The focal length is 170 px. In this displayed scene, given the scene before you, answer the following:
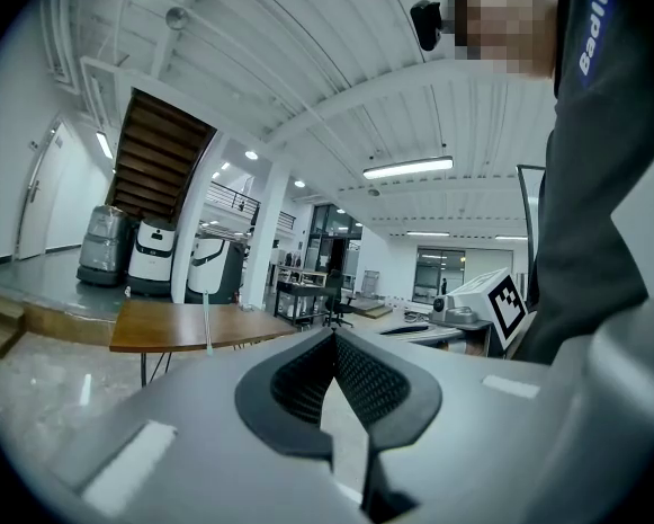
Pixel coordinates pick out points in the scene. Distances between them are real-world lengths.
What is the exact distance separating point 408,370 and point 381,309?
5.645m

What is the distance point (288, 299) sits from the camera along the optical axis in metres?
2.623

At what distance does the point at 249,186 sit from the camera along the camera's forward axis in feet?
21.556

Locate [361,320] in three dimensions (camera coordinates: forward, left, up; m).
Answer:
(4.073, -0.854, -1.459)

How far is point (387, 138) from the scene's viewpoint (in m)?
1.703

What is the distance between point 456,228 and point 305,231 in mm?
4744

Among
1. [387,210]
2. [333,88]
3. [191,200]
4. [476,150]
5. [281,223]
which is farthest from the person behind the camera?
[281,223]

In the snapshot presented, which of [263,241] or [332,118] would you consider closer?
[332,118]

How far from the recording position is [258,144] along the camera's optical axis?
6.159 feet

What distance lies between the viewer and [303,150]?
2238mm

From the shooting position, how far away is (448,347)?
137mm

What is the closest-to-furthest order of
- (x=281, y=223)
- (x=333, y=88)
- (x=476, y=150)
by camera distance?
1. (x=333, y=88)
2. (x=476, y=150)
3. (x=281, y=223)

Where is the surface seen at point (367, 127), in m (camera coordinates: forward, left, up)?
(1.607, -0.473, 1.564)

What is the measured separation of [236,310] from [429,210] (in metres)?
4.108

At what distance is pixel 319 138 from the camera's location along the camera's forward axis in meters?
1.924

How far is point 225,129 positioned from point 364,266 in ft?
16.935

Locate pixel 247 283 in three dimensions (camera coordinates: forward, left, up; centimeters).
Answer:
(211.9, 104.5, -29.2)

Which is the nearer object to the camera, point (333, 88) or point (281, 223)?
point (333, 88)

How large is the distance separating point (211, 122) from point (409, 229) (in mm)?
4891

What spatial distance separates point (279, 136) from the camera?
1.769m

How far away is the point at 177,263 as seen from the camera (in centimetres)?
177.4

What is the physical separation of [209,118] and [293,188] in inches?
162.68

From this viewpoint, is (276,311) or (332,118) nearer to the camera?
(332,118)
